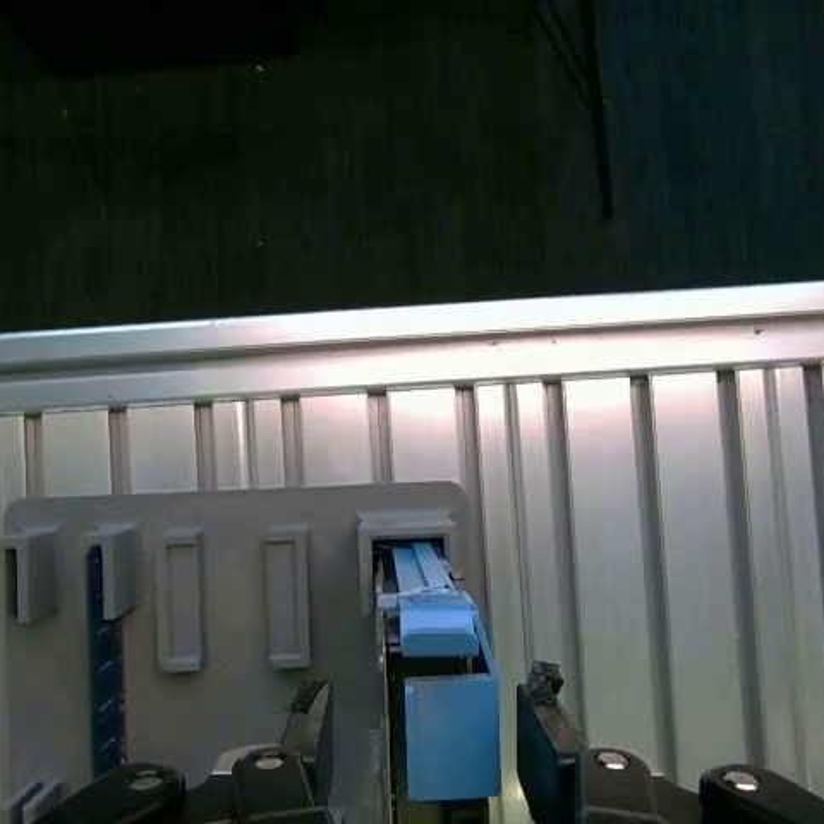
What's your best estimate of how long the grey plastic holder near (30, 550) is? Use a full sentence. In real life, the grey plastic holder near (30, 550) is about 0.039 m long.
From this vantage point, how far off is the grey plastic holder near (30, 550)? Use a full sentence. The grey plastic holder near (30, 550) has a depth from the camera of 0.278 m.
